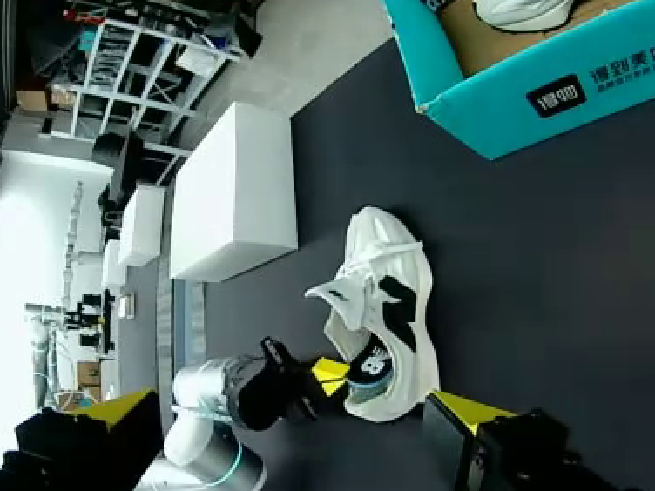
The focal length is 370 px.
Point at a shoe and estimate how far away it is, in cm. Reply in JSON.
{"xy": [377, 296], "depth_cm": 42.7}
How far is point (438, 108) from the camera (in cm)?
29.9
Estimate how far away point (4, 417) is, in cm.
309.1
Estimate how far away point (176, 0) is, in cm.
261.6
